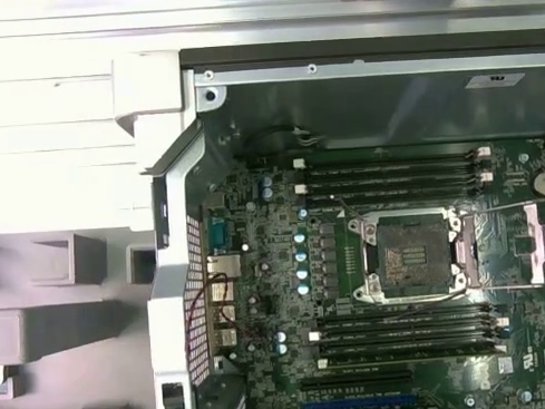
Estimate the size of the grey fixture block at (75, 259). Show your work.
Real size ≈ 5.5 cm
Opposite edges: (42, 259), (106, 259)
Apparent size = 106 - 42 = 64 px
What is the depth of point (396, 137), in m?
0.35
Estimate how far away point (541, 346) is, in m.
0.36
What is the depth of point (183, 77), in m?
0.21
